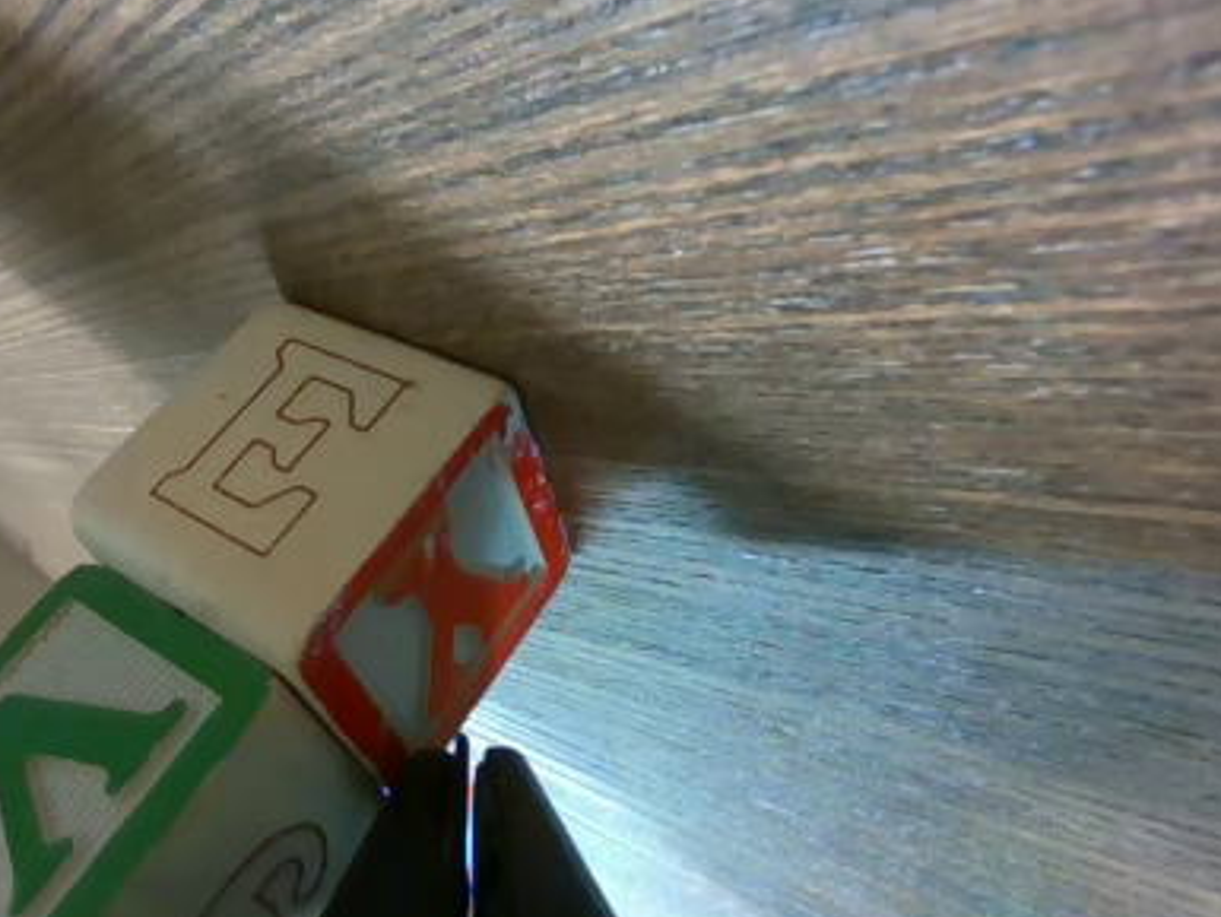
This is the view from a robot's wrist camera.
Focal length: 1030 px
Operator: Checking: how far is the wooden letter cube at (321, 499) from my camera right now (cm)? Roughly is fine.
Robot: 8
Operator: How wide is the wooden letter cube at (321, 499) where the fingers would close on it (cm)? Roughly is fine.
Robot: 4
